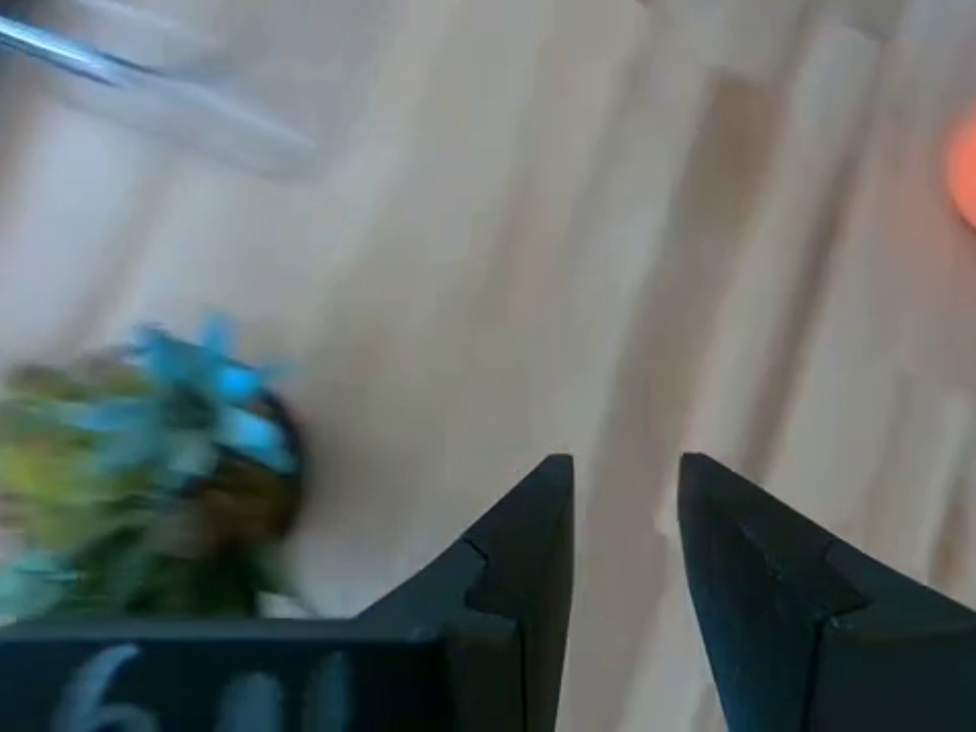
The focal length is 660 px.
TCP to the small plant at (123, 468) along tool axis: 75 millimetres
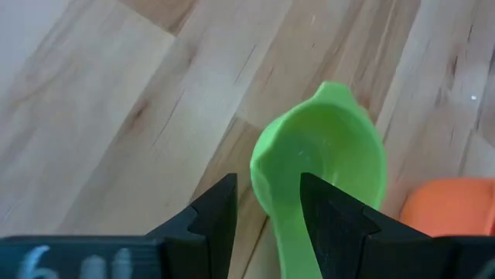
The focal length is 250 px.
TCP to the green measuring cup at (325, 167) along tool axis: 34 millimetres
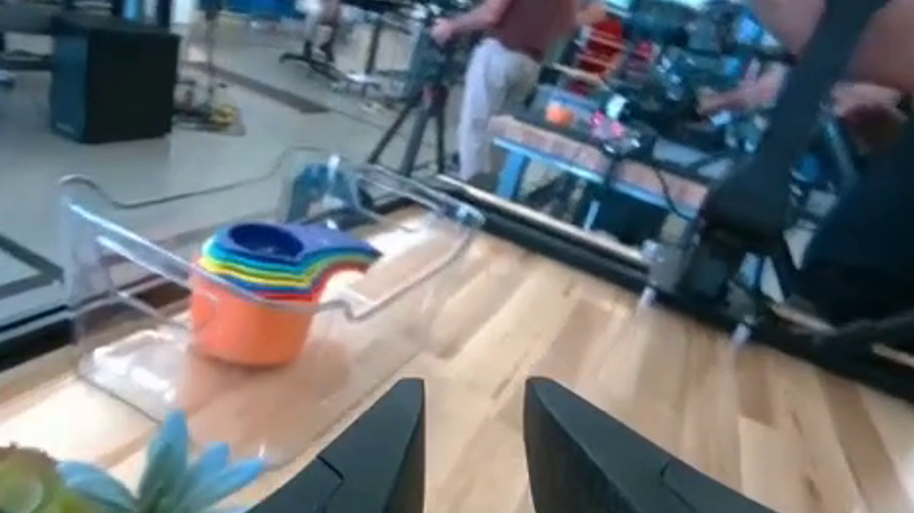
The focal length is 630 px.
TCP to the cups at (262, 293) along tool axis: 252 millimetres
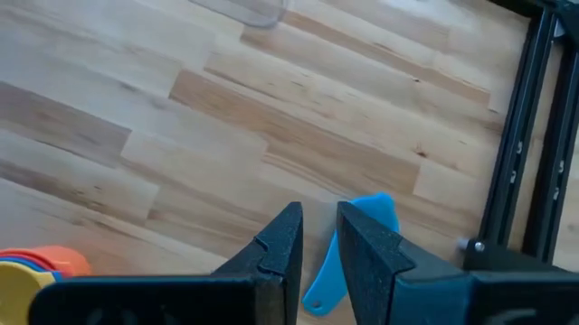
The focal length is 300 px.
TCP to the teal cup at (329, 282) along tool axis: 132 millimetres
